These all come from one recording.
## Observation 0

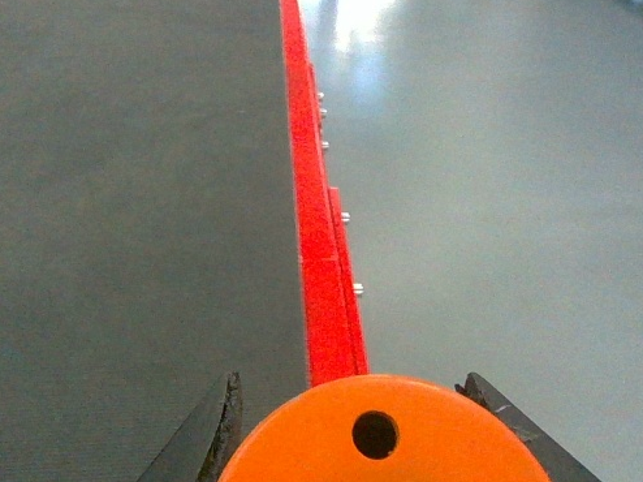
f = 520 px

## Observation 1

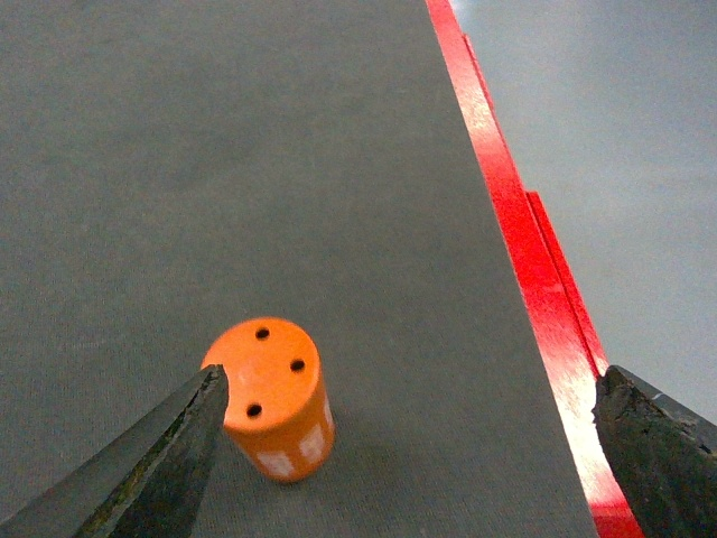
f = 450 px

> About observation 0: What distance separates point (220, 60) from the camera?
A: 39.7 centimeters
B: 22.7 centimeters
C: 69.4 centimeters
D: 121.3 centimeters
C
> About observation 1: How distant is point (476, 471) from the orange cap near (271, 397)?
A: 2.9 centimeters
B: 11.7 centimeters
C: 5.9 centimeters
B
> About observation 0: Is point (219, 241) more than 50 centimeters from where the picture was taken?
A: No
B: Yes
A
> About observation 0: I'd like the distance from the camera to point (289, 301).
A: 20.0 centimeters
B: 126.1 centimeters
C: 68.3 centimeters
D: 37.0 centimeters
D
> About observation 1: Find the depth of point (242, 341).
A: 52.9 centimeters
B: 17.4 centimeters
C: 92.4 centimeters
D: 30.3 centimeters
B
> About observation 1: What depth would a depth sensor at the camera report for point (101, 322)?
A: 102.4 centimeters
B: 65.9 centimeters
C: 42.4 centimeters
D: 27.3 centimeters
D
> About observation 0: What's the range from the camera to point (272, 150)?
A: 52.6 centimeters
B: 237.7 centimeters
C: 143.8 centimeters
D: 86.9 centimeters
A
